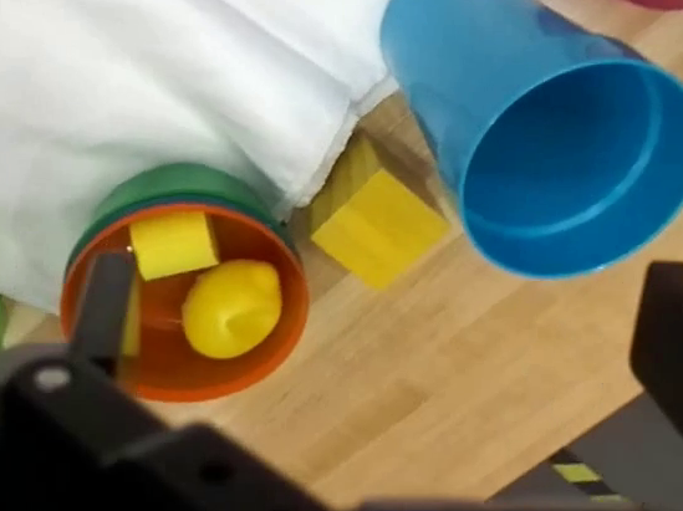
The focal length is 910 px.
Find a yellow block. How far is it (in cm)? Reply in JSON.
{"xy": [380, 228], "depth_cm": 44.6}
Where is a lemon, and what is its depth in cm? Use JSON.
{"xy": [233, 310], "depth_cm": 45.1}
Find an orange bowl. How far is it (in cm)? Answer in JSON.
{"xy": [168, 374], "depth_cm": 48.9}
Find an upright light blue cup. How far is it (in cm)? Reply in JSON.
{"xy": [462, 57], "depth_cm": 34.8}
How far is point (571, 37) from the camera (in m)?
0.32
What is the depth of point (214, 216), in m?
0.46
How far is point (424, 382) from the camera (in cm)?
55.2
